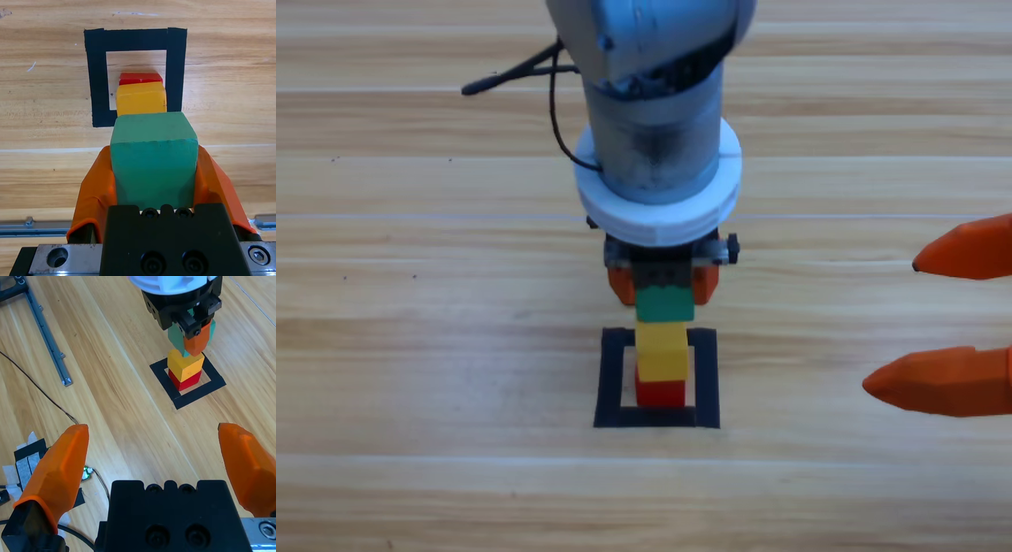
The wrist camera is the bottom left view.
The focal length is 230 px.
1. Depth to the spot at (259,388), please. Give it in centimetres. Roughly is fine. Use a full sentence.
The spot at (259,388) appears at a camera distance of 39 cm.
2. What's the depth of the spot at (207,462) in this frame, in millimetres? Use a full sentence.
In this image, the depth of the spot at (207,462) is roughly 359 mm.
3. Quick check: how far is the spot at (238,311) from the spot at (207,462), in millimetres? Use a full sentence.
Measured in 3D, the distance from the spot at (238,311) to the spot at (207,462) is 314 mm.
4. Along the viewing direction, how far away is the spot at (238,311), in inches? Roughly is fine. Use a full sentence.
The spot at (238,311) appears at a camera distance of 18 in.
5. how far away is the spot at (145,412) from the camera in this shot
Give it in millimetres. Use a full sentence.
The camera sees the spot at (145,412) at a depth of 396 mm.
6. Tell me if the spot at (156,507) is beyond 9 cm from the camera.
nope
